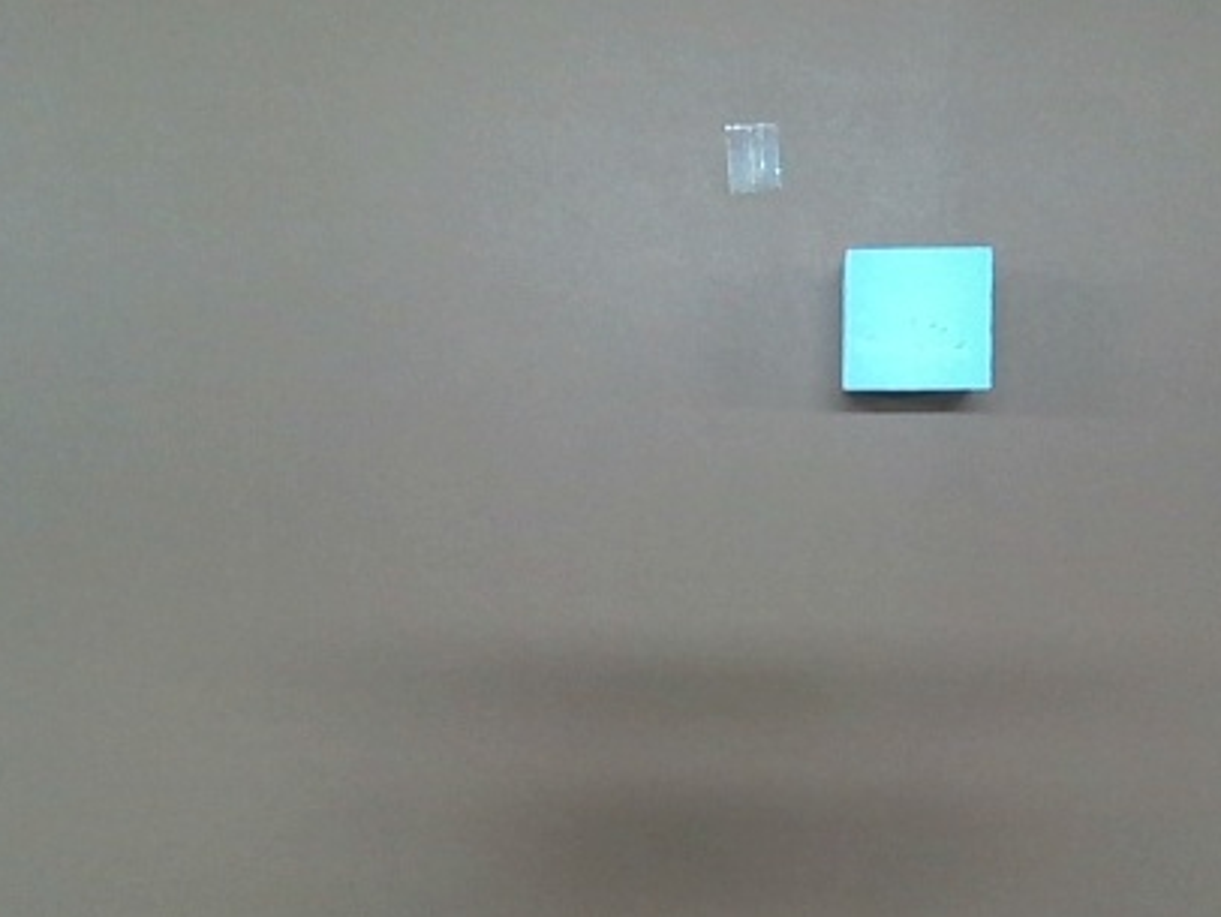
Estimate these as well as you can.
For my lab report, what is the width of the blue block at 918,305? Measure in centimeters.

6.3

